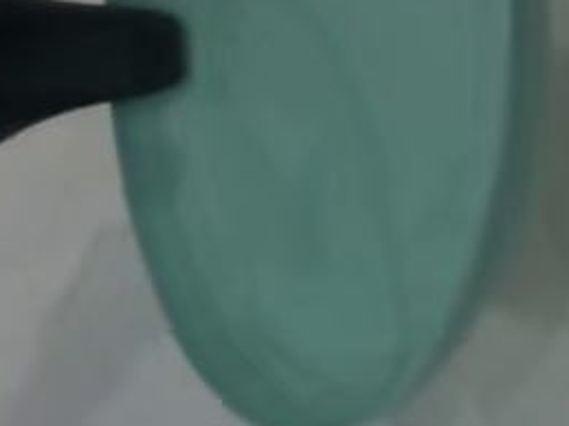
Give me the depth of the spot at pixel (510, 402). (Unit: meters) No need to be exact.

approximately 0.43 meters

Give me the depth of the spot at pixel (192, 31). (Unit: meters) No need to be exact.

approximately 0.42 meters

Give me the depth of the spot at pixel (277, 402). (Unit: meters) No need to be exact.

approximately 0.37 meters

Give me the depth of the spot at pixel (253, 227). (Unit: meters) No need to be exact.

approximately 0.40 meters

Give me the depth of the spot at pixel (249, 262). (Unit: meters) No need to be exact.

approximately 0.40 meters

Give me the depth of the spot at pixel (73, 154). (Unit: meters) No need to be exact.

approximately 0.73 meters

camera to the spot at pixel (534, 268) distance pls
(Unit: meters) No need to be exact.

approximately 0.44 meters

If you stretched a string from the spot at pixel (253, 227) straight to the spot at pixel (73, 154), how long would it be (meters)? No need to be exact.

approximately 0.35 meters

